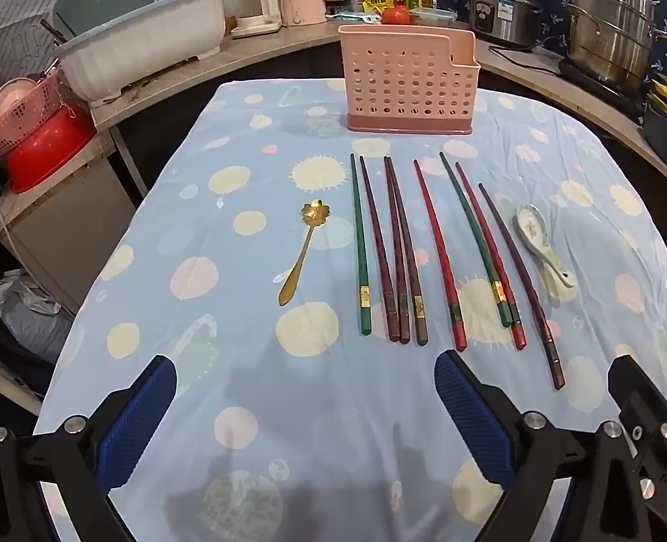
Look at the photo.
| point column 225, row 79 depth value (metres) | 0.561 |
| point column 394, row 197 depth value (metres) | 0.328 |
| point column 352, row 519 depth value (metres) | 0.152 |
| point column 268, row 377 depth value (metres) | 0.213 |
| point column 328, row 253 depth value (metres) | 0.286 |
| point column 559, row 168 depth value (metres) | 0.353 |
